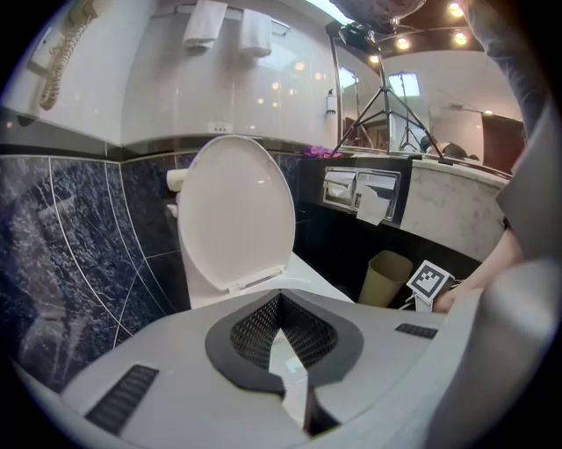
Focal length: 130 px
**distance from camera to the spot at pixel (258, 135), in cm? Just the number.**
54.0

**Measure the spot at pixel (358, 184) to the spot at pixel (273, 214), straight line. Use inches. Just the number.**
13.5

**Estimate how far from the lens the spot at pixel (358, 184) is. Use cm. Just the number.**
45.0

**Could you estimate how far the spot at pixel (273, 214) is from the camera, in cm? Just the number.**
43.4

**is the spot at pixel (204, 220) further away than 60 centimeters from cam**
No.

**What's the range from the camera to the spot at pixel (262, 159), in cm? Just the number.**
39.3

